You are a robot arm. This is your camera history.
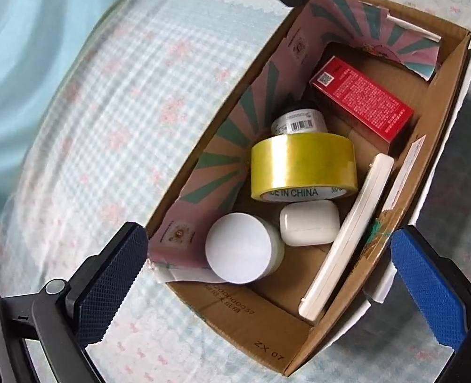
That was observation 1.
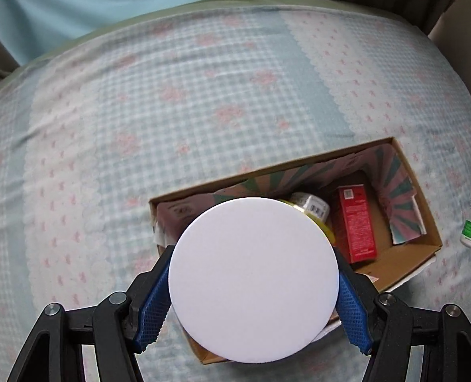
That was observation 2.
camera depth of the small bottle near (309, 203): 11 in
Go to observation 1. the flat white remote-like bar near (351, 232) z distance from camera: 9 in
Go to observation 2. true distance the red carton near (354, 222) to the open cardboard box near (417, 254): 4 in
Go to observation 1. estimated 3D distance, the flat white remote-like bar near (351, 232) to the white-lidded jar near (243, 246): 4 in
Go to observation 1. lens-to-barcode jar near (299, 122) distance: 10 in
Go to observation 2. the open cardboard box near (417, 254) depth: 9 in
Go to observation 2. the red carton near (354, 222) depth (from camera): 11 in
